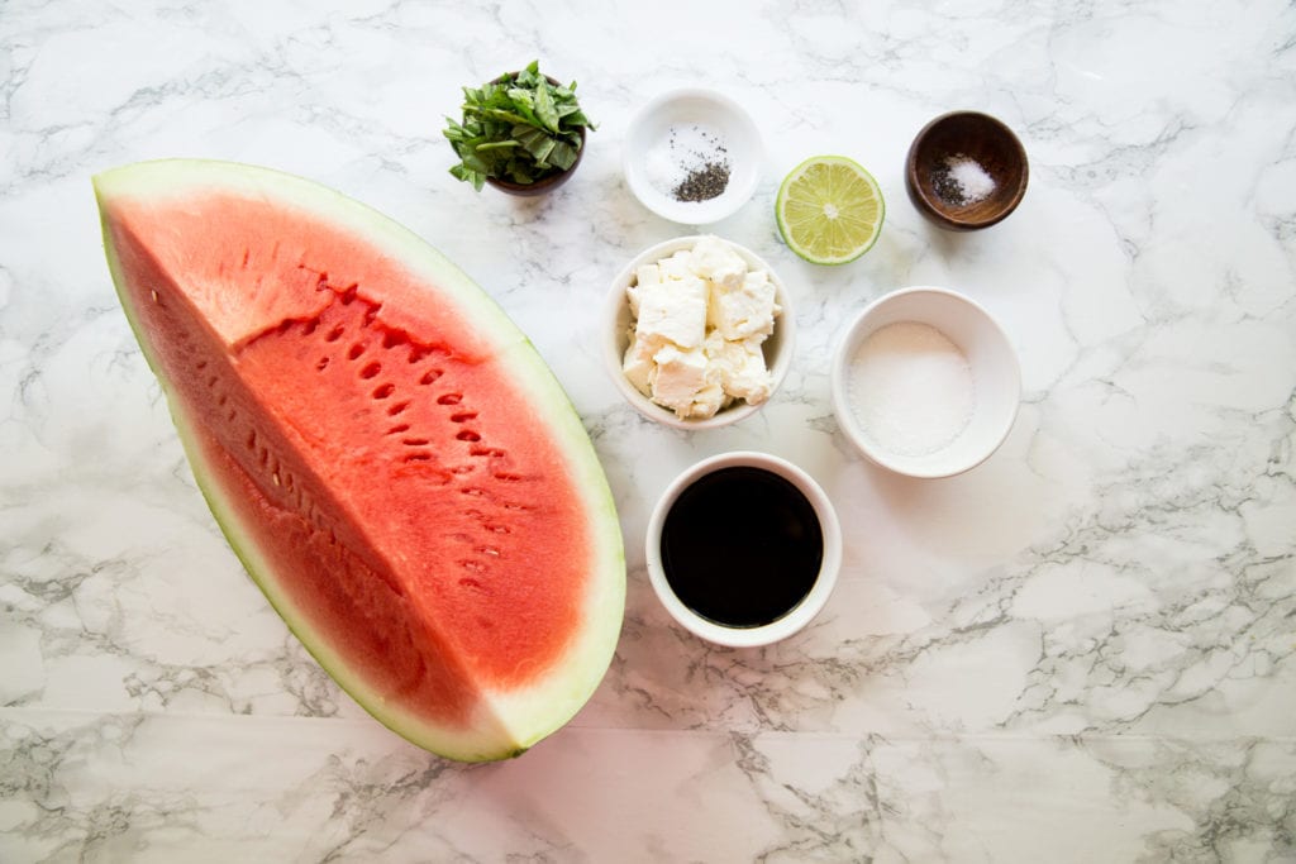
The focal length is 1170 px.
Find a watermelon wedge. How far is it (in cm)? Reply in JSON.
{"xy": [375, 449], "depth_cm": 48.9}
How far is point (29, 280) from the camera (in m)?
0.601
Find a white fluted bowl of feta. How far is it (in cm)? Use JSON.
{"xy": [697, 333], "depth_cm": 50.8}
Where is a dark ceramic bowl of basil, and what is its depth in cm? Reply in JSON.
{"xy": [519, 133], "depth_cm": 55.2}
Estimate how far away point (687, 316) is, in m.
0.506
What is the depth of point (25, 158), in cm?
60.2
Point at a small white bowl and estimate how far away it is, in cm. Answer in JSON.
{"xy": [790, 616], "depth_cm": 53.2}
